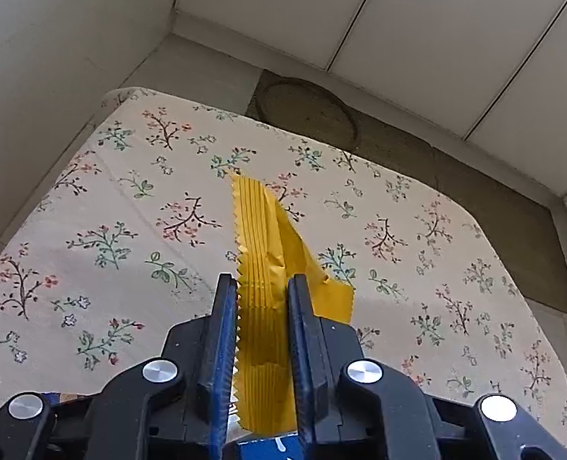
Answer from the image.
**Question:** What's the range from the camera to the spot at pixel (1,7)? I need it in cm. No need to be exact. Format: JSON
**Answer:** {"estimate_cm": 32}

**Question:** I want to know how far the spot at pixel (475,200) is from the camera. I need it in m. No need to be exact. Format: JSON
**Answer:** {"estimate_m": 1.06}

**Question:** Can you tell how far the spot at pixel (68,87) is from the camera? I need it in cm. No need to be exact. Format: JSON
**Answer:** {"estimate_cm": 58}

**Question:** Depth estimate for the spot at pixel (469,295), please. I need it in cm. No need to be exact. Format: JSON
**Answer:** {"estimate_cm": 45}

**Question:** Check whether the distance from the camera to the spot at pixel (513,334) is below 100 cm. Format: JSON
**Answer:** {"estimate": true}

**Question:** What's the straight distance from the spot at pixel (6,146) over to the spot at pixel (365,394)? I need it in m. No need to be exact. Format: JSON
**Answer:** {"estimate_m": 0.55}

